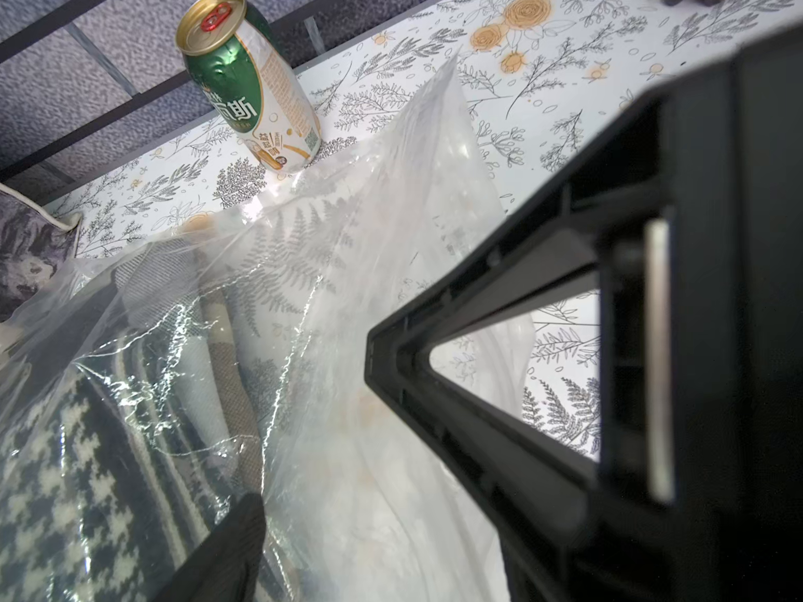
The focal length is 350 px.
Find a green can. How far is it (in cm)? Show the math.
Pixel: (238, 68)
Endpoints: (213, 104), (288, 64)
Size in pixels = sqrt((288 - 213)**2 + (104 - 64)**2) = 85 px
Actual size ~ 6.1 cm
Depth = focal length * actual size / size in pixels = 350 * 6.1 / 85 = 25.1 cm
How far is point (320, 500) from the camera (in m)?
0.235
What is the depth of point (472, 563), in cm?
20.2
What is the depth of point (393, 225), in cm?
28.3
